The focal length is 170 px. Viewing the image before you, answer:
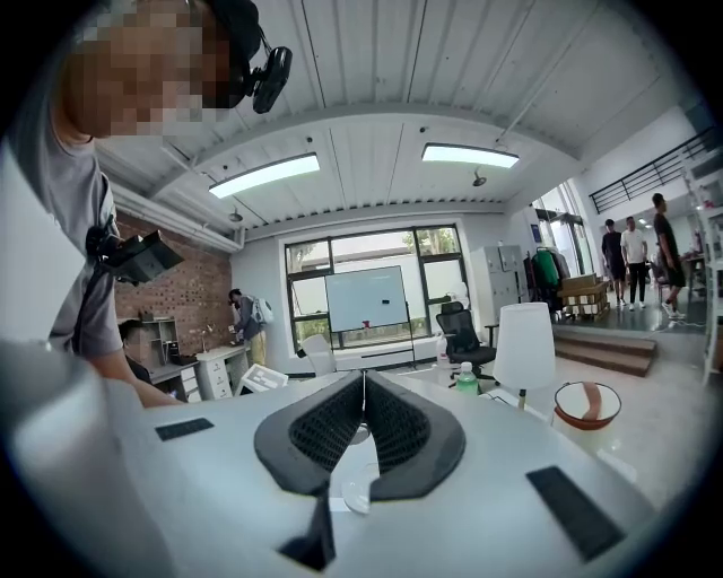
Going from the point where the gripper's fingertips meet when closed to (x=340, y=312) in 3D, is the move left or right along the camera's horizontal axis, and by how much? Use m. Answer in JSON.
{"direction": "left", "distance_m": 0.332}

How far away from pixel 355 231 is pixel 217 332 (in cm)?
313.9

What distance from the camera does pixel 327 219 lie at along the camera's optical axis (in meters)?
2.930

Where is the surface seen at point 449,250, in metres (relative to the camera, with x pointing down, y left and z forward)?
(-0.788, -1.765, 3.251)

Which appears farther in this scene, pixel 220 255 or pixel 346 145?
pixel 220 255

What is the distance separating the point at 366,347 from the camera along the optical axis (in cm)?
302.6

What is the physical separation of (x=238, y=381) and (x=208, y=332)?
0.959 meters

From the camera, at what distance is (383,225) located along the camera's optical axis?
122.78 inches

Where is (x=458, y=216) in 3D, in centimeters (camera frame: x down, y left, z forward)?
(-145.7, -191.5, 304.1)

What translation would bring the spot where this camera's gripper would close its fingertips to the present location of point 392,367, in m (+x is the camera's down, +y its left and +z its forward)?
(1.338, -0.528, 2.723)

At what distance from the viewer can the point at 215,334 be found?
2319 mm

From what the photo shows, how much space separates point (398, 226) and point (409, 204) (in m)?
0.468

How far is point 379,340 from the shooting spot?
3100mm

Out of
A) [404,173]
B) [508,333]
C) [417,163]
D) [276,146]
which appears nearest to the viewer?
[508,333]

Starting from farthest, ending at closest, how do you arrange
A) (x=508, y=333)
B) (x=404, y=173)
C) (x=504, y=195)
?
(x=504, y=195), (x=404, y=173), (x=508, y=333)

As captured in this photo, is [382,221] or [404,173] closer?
[404,173]

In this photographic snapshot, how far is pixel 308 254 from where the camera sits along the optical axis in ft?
10.795

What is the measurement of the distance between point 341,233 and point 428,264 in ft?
5.937

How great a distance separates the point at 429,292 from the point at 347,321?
5.573ft

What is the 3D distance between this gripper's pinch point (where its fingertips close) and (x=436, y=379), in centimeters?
86.3

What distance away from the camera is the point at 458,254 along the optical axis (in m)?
3.197

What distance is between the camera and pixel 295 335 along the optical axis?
317.6 centimetres

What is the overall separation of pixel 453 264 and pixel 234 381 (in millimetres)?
4625

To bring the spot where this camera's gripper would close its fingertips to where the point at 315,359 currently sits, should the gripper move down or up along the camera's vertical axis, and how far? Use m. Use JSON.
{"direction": "down", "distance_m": 0.615}

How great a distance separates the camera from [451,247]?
128.20 inches

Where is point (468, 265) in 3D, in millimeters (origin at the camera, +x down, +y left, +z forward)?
(-442, -2059, 3028)

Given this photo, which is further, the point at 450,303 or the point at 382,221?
the point at 382,221
